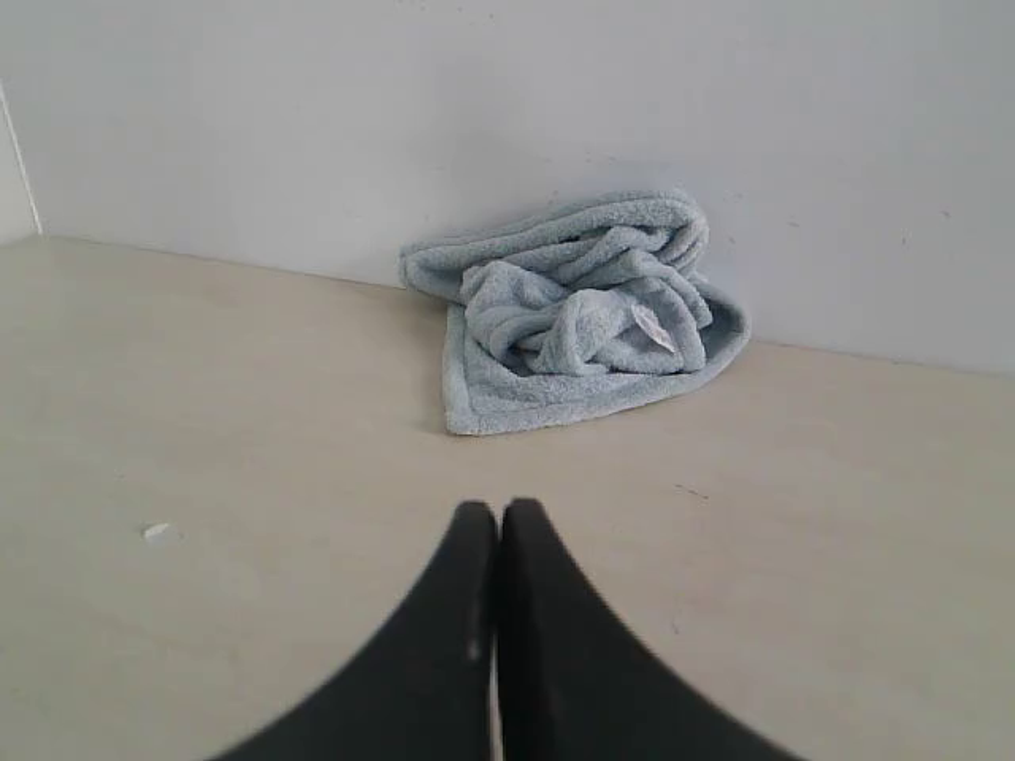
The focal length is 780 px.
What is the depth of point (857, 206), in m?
0.597
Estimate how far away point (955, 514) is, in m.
0.451
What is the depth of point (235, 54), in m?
0.786
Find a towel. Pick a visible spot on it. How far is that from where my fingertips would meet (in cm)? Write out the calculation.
Where the fingertips would meet: at (501, 556), depth ≈ 12.0 cm
Towel: at (582, 313), depth ≈ 58.1 cm
Forward = object depth − fingertip depth = 58.1 − 12.0 = 46.1 cm
Right of the fingertips ≈ 5.8 cm
Down from the fingertips ≈ -5.8 cm
Total distance = √(forward² + right² + down²) = √(46.1² + 5.8² + (-5.8)²) = 46.8 cm
